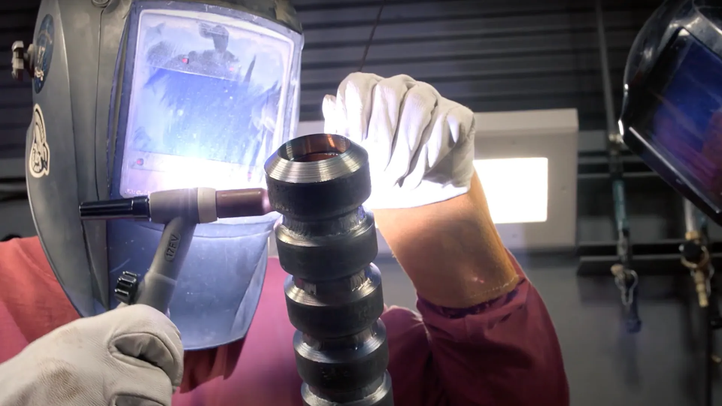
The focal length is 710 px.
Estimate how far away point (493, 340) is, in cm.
55.0
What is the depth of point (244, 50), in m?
0.537
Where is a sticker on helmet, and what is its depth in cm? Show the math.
Location: (43, 53)
Endpoints: (37, 92), (49, 14)
Span in the image = sqrt((49 - 37)**2 + (92 - 14)**2) = 79 px
True span ~ 5.9 cm
Distance from the camera = focal length * true span / span in the image = 710 * 5.9 / 79 = 53.0 cm
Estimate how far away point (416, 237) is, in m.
0.553
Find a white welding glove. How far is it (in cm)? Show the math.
Location: (405, 138)
Endpoints: (340, 84), (467, 190)
Span in the image = sqrt((467 - 340)**2 + (190 - 84)**2) = 165 px
True span ~ 12.1 cm
Distance from the camera = focal length * true span / span in the image = 710 * 12.1 / 165 = 52.1 cm
